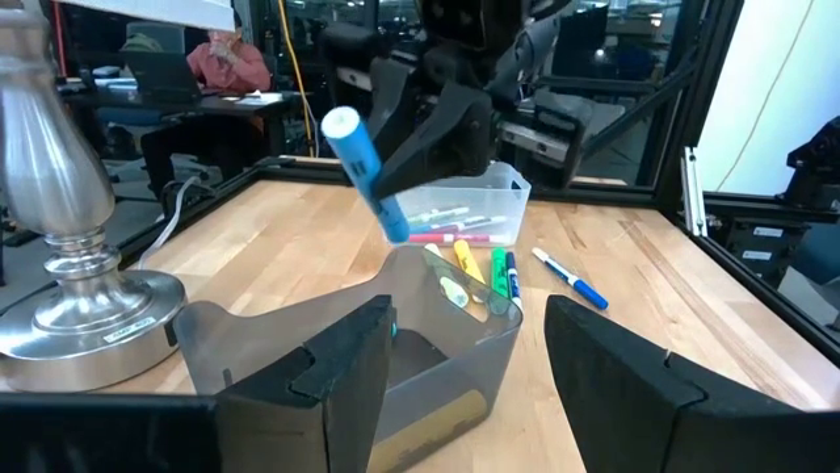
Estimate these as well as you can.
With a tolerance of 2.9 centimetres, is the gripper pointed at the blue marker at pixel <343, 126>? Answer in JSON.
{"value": false}
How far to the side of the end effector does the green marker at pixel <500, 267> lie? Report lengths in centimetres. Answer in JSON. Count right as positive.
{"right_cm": 7.8}
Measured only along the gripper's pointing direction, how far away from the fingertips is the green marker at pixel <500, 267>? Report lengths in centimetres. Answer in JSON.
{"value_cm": 35.7}
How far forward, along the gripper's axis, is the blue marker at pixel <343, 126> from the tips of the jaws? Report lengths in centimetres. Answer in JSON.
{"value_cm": 10.7}
